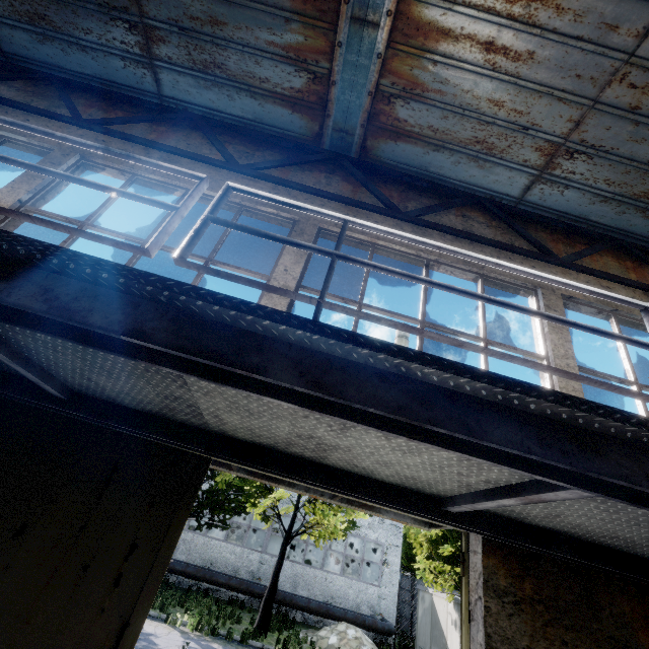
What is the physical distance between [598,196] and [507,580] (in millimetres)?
6360

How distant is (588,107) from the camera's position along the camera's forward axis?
4906 mm

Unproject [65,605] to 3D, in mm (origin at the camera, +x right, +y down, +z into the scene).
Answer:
(-2160, 2346, 2705)

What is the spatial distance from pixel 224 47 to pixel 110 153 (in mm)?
5348

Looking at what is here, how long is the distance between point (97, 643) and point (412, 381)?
3466 mm

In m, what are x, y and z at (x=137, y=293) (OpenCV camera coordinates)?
(-0.74, -0.12, 1.28)

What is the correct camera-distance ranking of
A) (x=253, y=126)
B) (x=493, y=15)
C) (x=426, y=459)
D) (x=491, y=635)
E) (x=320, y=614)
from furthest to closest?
(x=320, y=614) → (x=253, y=126) → (x=493, y=15) → (x=491, y=635) → (x=426, y=459)

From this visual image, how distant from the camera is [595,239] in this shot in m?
6.27

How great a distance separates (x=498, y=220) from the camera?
6.12 meters

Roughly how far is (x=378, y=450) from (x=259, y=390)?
1.22m

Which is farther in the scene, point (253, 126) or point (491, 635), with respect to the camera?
point (253, 126)

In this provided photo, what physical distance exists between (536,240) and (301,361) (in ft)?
20.6

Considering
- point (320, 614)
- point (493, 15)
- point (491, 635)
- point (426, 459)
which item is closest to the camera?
point (426, 459)

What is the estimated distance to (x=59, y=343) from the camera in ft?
6.51

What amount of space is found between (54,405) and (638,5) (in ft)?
25.9

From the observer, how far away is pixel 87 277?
127 cm

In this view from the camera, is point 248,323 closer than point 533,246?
Yes

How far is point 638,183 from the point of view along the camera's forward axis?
5.52 meters

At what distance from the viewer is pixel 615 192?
18.8ft

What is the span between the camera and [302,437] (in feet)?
7.92

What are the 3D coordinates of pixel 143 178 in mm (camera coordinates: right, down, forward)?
(-2981, -2396, 5344)

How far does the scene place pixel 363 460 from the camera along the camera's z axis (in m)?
2.54
